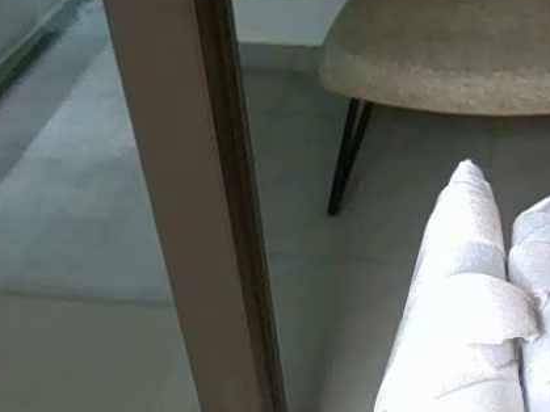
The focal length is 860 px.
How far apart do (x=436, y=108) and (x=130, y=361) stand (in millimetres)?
929

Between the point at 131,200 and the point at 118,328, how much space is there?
0.711ft

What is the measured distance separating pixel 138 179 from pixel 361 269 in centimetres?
94.7

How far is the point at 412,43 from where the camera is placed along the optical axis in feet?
6.006

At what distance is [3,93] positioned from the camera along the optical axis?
906mm

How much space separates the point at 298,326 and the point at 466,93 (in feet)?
1.924

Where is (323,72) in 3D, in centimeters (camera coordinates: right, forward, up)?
(11.2, 186.9, 28.2)

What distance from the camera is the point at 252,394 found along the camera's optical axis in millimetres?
1093

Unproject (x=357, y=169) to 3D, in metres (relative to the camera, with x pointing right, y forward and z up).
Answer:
(0.206, 2.074, 0.085)

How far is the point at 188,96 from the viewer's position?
0.837m

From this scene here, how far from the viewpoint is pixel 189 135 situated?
0.865 metres

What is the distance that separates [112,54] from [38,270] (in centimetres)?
33.2

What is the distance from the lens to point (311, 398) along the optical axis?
1.553 m

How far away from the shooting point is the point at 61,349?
3.737ft

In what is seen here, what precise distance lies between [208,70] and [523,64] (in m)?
1.088

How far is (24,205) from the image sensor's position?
99.5cm

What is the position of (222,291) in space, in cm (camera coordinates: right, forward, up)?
(-5.6, 99.0, -9.9)

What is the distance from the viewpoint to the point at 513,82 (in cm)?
171.3
